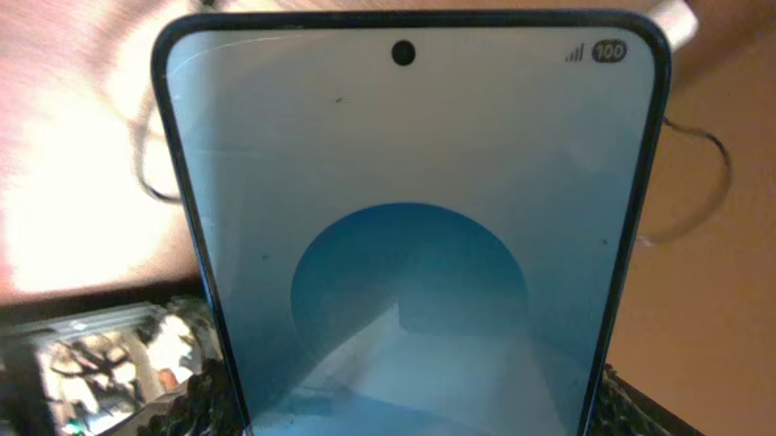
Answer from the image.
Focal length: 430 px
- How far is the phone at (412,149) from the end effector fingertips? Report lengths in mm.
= 55
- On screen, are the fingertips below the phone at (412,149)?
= yes
